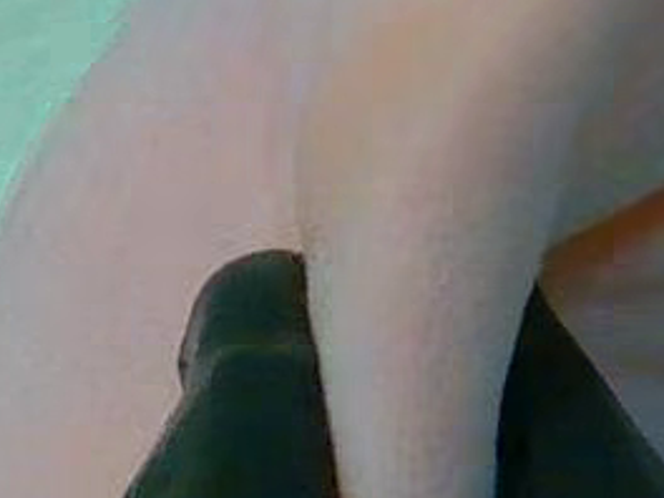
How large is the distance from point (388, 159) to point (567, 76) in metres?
0.013

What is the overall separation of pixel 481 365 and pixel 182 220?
69 millimetres

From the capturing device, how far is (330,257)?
0.223 feet

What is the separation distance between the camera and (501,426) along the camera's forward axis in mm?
64

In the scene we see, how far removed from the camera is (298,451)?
0.061 m

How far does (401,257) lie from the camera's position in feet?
0.212

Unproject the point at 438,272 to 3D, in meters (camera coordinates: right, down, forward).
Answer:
(0.007, 0.001, 0.064)

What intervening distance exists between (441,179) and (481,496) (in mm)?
20

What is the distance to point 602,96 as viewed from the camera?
70 mm

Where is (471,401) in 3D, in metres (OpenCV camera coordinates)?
(0.009, 0.009, 0.063)

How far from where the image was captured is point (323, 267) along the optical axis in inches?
2.69

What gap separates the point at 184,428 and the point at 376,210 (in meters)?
0.018

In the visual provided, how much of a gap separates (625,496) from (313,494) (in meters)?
0.018

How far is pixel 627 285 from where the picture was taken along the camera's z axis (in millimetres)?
94

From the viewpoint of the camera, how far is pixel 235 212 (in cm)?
11.6

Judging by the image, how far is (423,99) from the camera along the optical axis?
6.7cm

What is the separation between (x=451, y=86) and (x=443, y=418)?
2.1cm

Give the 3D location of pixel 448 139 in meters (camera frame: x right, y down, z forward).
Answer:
(0.007, -0.007, 0.065)
